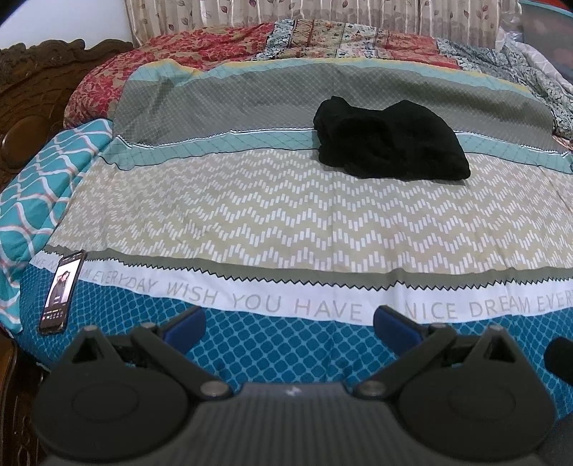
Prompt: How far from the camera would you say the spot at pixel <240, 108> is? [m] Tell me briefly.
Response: 0.620m, roughly.

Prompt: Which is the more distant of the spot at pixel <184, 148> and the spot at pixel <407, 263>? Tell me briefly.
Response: The spot at pixel <184, 148> is farther.

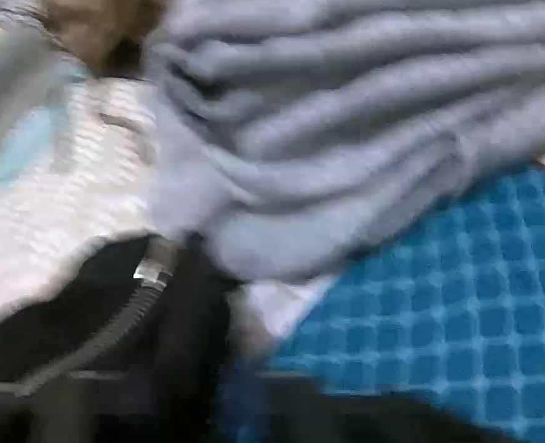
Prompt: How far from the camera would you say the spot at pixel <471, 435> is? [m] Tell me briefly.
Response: 0.071m, roughly.

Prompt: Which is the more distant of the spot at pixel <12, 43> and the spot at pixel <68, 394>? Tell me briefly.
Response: The spot at pixel <12, 43> is farther.

